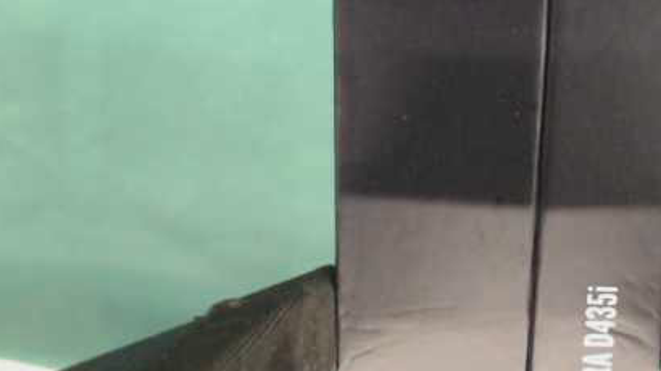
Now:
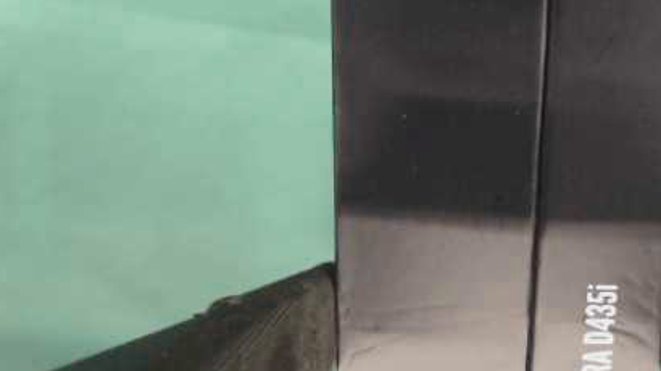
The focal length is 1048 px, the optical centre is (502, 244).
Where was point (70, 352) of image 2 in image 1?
[118, 294]
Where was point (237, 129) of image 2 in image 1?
[277, 80]
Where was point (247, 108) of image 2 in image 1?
[286, 60]
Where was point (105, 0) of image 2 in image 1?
out of view
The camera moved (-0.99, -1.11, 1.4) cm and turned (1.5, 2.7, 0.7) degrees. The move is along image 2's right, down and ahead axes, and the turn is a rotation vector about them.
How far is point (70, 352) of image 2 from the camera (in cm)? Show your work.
Same point in image 1: (118, 294)
Lens distortion: small
Without the rotation = (118, 294) rotated by (-1.5, -2.7, -0.7) degrees = (61, 328)
Shift in y = 328 − 352 = -24 px
Pixels from centre = 328 − 244 = 84 px
Depth = (focal length × move down − pixels from centre × move ahead) / shift = (1048 × (-1.11) − 84 × 1.4) / (-24) = (-1163.28 − 117.6) / (-24) = -1280.88 / (-24) = 53.4 cm
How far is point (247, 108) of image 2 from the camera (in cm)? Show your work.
Same point in image 1: (286, 60)
Lens distortion: small
Without the rotation = (286, 60) rotated by (-1.5, -2.7, -0.7) degrees = (233, 89)
Shift in y = 89 − 108 = -19 px
Pixels from centre = 89 − 244 = -155 px
Depth = (focal length × move down − pixels from centre × move ahead) / shift = (1048 × (-1.11) − (-155) × 1.4) / (-19) = (-1163.28 − (-217)) / (-19) = -946.28 / (-19) = 49.8 cm
